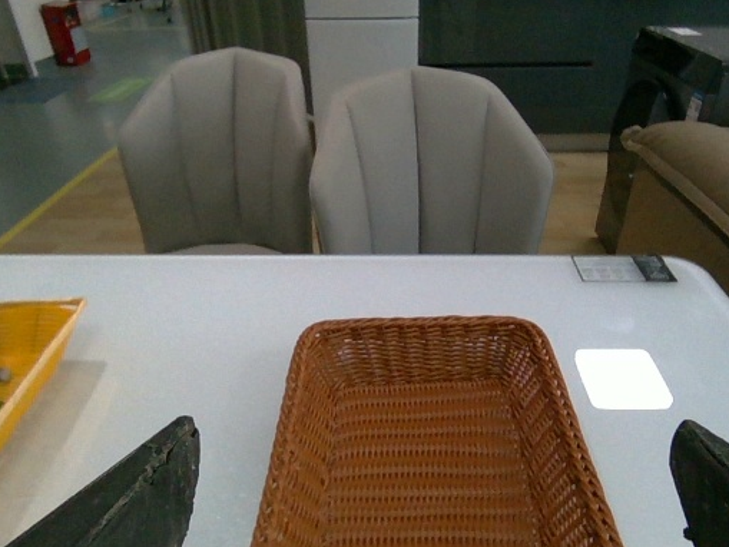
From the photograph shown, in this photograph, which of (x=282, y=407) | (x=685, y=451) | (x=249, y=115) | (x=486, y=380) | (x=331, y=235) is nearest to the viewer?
(x=685, y=451)

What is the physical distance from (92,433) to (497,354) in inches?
16.28

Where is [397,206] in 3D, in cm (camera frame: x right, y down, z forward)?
(6.8, -13.4, 117.1)

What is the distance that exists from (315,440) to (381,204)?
735 mm

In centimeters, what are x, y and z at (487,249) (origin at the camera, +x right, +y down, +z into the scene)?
(25.1, -4.7, 115.5)

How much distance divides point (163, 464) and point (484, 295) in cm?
69.7

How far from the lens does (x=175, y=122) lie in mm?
1439

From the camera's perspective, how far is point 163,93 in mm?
1403

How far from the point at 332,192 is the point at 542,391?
0.66 m

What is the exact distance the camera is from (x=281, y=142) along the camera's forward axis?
4.471 ft

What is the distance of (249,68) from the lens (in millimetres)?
1380

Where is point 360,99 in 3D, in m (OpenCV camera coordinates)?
(-0.007, -0.331, 1.108)

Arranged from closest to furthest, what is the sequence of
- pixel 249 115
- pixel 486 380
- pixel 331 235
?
pixel 486 380 → pixel 331 235 → pixel 249 115

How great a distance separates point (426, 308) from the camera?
726mm

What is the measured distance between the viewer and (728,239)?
4.012 ft

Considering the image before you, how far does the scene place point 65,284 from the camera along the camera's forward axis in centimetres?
80.7

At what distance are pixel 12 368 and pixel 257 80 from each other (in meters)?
0.94

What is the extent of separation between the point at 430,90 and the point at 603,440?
78.3 centimetres

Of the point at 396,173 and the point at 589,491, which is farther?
the point at 396,173

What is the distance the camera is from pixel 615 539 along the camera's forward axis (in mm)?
359

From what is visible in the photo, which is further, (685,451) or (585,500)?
(585,500)

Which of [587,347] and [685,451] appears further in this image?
[587,347]

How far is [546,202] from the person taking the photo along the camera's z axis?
1.05 meters
